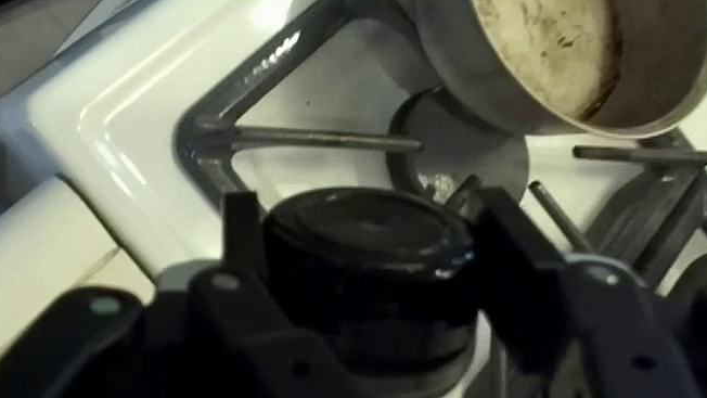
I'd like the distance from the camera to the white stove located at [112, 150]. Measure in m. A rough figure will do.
0.34
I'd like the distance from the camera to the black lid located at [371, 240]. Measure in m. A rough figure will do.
0.16
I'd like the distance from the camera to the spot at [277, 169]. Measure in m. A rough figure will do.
0.40
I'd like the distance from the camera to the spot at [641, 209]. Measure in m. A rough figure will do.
0.51
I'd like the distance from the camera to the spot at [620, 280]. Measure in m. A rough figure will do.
0.13
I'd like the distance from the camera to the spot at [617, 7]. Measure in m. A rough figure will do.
0.47
